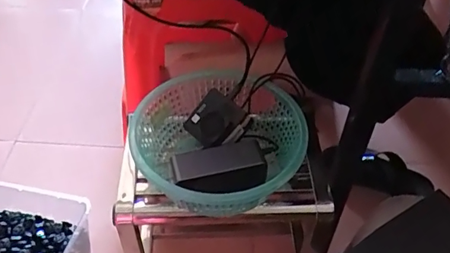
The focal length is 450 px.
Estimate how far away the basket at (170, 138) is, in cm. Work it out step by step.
Opposite edges: (128, 138), (308, 138)
Real size ~ 26.1 cm
Size in the image = 308 - 128 = 180 px
Distance = focal length * real size / size in the image = 450 * 26.1 / 180 = 65.2 cm
